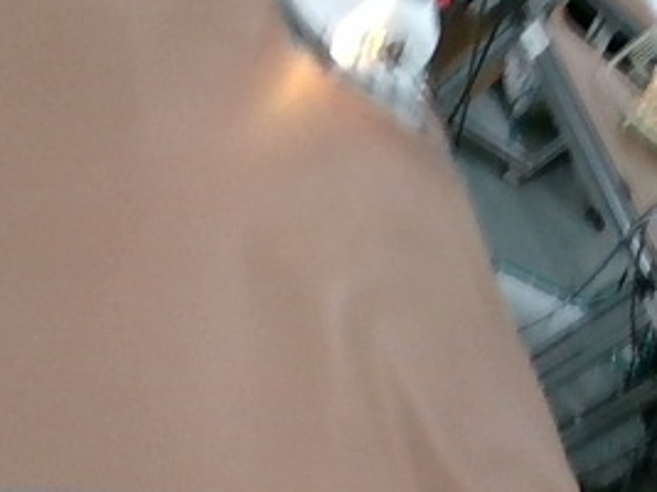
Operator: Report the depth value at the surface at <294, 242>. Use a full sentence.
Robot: The range from the camera to the surface at <294, 242> is 84.1 cm.
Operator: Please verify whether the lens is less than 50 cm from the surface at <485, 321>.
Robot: no
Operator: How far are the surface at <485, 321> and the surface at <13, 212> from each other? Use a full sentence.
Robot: The real-world distance between the surface at <485, 321> and the surface at <13, 212> is approximately 54.4 cm.
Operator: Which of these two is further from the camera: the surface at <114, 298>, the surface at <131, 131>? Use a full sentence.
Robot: Of the surface at <114, 298> and the surface at <131, 131>, the camera is farther from the surface at <131, 131>.
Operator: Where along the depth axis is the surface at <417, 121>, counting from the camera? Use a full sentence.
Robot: The surface at <417, 121> sits 120.8 cm from the camera.
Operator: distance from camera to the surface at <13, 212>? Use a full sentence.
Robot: Measured from the camera, the surface at <13, 212> is 62.7 cm away.
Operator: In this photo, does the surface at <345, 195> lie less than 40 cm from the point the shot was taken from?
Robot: no
